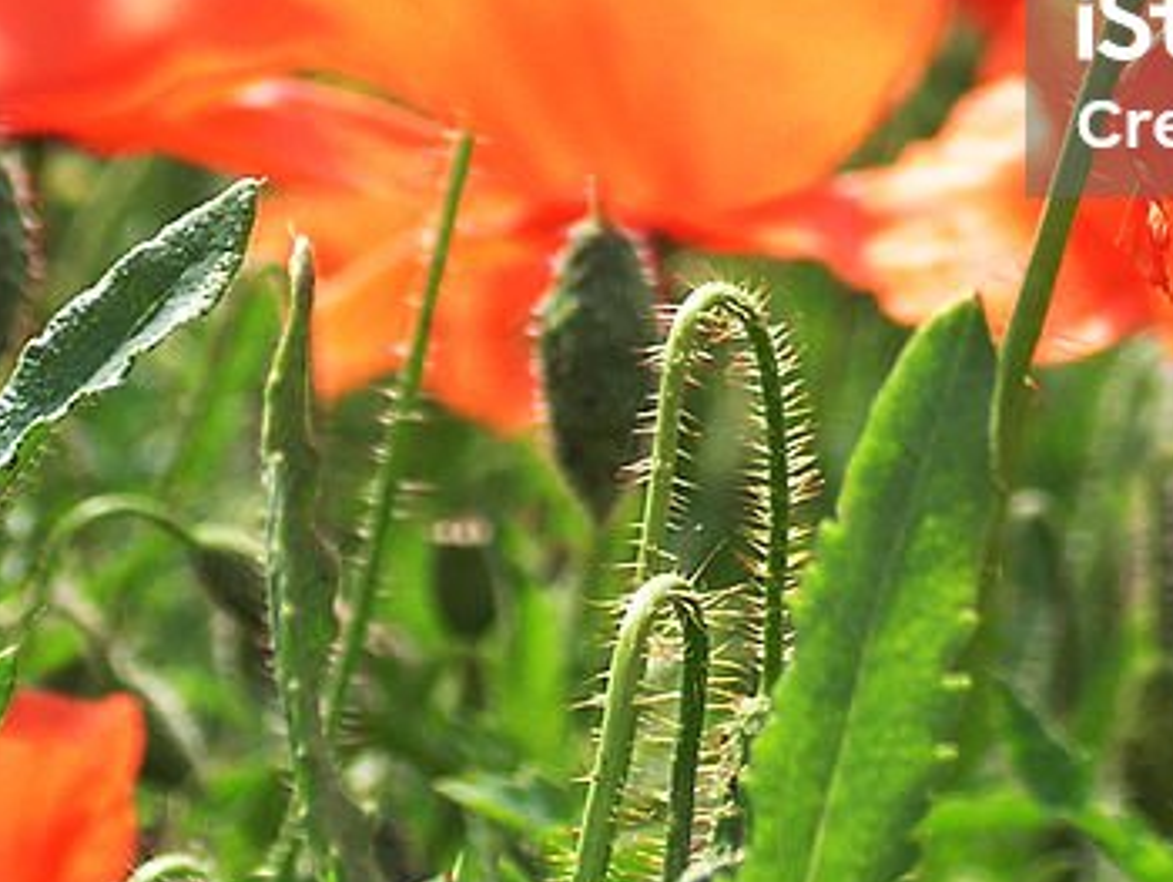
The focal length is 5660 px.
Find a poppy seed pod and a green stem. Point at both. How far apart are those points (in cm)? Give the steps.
Poppy seed pod: pixel (594, 360), depth ~ 37.7 cm
Green stem: pixel (1107, 72), depth ~ 29.4 cm
Offset in the image plane ~ 3.8 cm
Depth offset = 37.7 - 29.4 = 8.3 cm
Total distance = sqrt(offset in the image plane**2 + depth offset**2) = sqrt(3.8**2 + 8.3**2) = 9.1 cm
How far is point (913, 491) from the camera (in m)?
0.290
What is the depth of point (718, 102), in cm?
23.2
